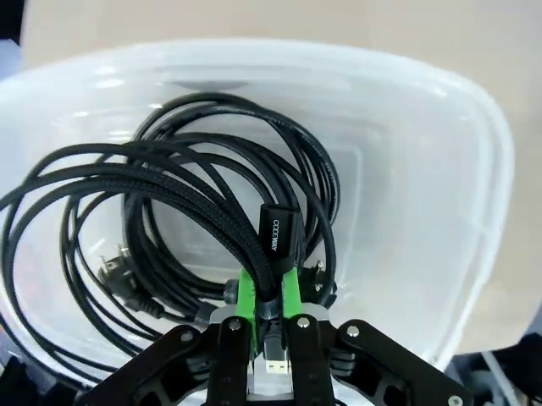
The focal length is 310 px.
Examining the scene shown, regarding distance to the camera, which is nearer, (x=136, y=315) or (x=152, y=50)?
(x=152, y=50)

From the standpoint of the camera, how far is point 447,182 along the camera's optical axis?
21.9cm

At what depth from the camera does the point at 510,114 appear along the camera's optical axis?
0.632 ft

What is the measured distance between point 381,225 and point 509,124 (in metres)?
0.146

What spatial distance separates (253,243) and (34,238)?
0.747ft

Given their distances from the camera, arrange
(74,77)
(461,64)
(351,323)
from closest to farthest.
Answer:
(351,323), (461,64), (74,77)

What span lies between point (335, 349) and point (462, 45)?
0.232 meters

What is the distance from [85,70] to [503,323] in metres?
0.500

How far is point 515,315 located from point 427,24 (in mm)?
319

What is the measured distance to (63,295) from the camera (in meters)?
0.238

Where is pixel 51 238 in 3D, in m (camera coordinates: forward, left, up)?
(0.235, 0.203, -0.028)

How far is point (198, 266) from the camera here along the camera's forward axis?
0.830 feet

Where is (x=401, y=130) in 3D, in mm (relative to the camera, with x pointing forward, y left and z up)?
(210, -99, 59)

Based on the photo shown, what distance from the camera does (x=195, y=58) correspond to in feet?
0.679

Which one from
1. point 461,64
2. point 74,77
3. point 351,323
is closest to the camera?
point 351,323

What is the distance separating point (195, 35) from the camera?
0.658ft

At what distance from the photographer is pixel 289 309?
115 millimetres

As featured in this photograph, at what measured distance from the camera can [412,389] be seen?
0.074 meters

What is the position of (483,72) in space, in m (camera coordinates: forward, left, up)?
(0.185, -0.170, 0.109)

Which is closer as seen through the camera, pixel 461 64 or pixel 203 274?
pixel 461 64

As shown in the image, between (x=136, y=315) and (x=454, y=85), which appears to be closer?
(x=454, y=85)

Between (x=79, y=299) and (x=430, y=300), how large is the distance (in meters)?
0.292

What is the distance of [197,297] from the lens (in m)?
0.228
